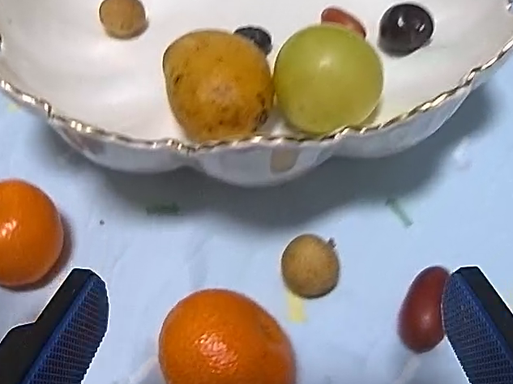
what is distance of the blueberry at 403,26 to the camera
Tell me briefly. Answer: About 24.7 cm.
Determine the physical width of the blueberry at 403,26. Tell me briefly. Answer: I'd put it at 2.9 cm.
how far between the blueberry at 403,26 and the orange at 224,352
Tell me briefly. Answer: That's roughly 18.4 cm.
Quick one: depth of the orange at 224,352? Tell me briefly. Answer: I'd say 13.3 cm.
